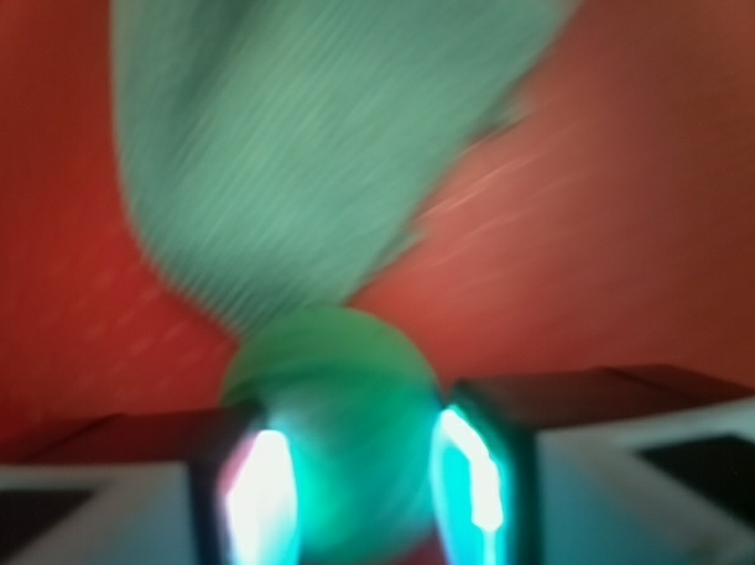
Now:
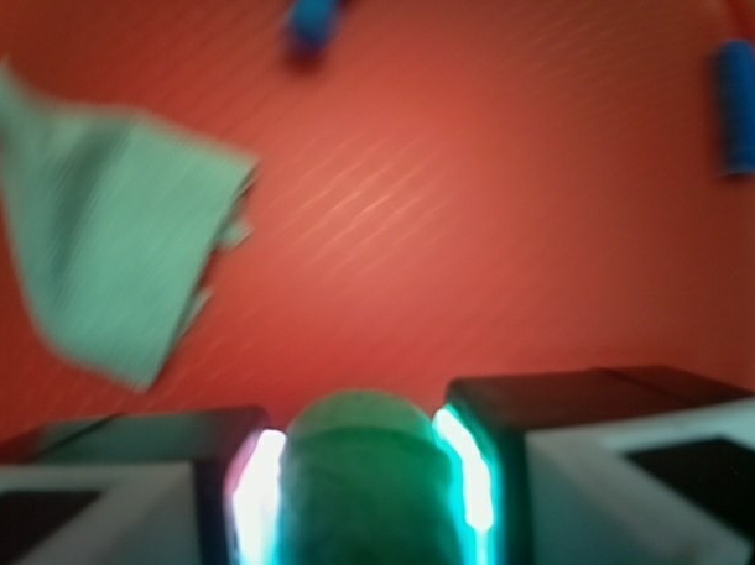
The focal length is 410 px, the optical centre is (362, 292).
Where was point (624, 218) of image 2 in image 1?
out of view
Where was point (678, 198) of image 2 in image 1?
out of view
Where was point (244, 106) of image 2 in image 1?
out of view
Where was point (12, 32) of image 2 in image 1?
out of view
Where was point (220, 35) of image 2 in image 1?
out of view
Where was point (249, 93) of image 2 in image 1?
out of view
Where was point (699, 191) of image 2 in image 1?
out of view
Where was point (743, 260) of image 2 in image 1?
out of view
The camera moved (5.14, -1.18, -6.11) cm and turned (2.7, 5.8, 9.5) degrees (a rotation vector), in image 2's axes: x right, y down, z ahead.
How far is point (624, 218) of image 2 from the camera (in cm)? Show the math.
In image 1: out of view, so can't triangulate
Estimated depth ≈ 17.2 cm
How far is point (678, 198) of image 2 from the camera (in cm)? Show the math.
In image 1: out of view, so can't triangulate
Estimated depth ≈ 17.5 cm
